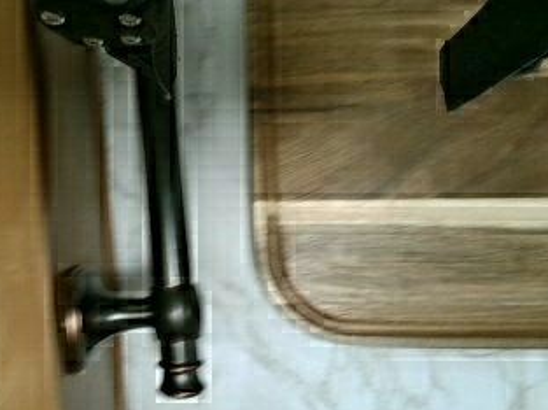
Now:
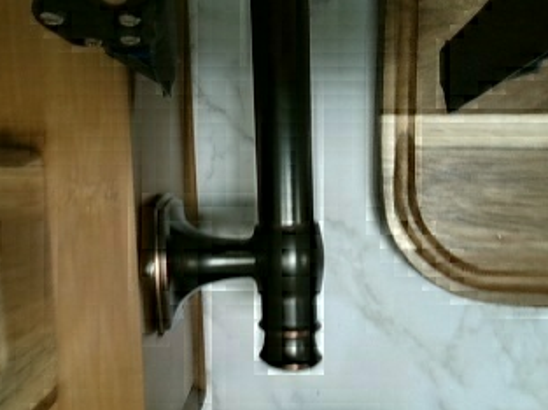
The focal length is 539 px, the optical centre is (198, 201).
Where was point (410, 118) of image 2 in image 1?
[276, 203]
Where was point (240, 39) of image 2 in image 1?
hidden
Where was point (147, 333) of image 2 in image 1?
[60, 371]
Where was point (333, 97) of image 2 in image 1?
[221, 185]
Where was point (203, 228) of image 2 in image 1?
[123, 293]
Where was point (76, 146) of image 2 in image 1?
[6, 233]
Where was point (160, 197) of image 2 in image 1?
[75, 267]
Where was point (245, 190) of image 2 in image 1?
hidden
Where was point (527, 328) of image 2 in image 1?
[382, 365]
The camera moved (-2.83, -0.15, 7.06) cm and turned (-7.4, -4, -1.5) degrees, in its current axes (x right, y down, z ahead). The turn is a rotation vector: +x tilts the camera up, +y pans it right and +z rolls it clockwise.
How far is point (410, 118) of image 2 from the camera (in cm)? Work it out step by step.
Same point in image 1: (276, 203)
Lens distortion: small
Without the rotation = (276, 203) rotated by (7.4, 4, 1.5) degrees = (317, 135)
Disparity in x = 317 − 410 = -93 px
Pixels from centre = 317 − 198 = 119 px
Depth = (focal length × move right − pixels from centre × move ahead) ÷ disparity = (539 × (-2.83) − 119 × 7.06) ÷ (-93) = (-1525.37 − 840.14) ÷ (-93) = -2365.51 ÷ (-93) = 25.4 cm
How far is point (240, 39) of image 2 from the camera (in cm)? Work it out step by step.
Same point in image 1: hidden, so can't triangulate
Depth ≈ 27.8 cm
